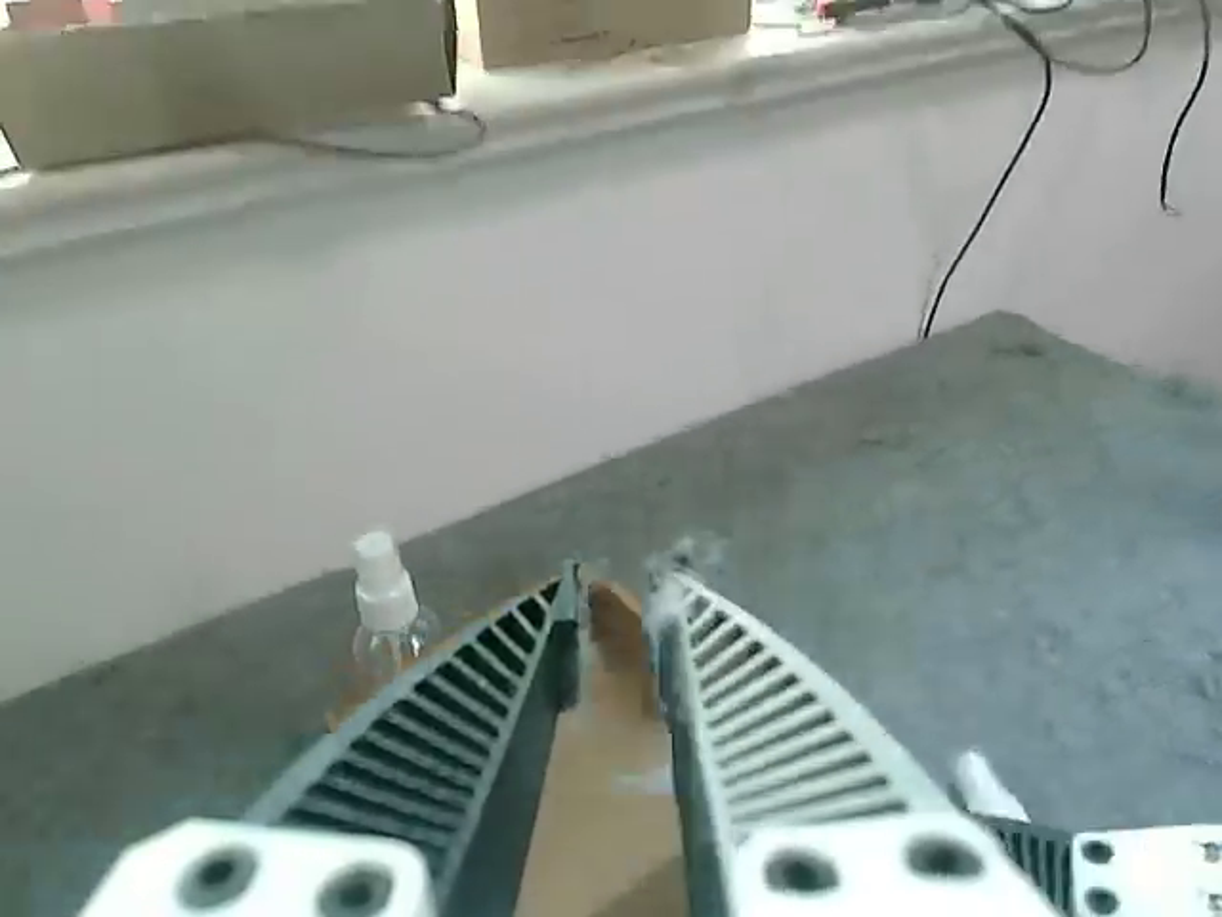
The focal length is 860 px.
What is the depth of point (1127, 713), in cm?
41.7
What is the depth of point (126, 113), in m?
0.359
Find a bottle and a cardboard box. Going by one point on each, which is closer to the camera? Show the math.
Bottle: at (392, 631), depth ≈ 35.1 cm
Cardboard box: at (503, 33), depth ≈ 49.9 cm
Depths: 35.1 < 49.9
Answer: bottle
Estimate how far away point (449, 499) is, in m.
0.569
